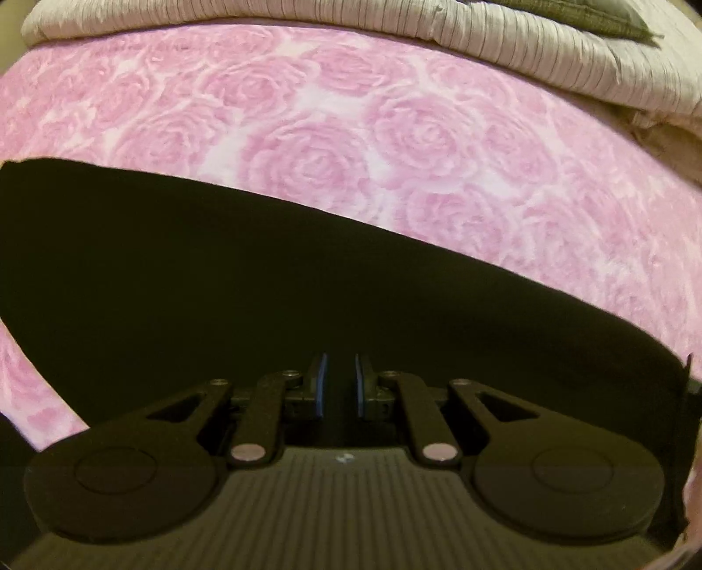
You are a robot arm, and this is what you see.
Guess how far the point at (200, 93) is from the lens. Estimated at 0.280m.
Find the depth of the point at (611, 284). Roughly 0.246m from the viewpoint.
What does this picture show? A dark gripper is held over black fabric lying on a pink rose-patterned bedspread, with a cream ribbed cushion or cover along the top.
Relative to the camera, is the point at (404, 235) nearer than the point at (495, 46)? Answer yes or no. yes
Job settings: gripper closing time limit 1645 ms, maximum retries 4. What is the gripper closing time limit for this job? The gripper closing time limit is 1645 ms.
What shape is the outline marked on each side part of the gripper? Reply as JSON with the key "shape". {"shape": "oval"}
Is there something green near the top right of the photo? Yes, there is.
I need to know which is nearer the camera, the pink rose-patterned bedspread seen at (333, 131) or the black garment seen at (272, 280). The closer one is the black garment.
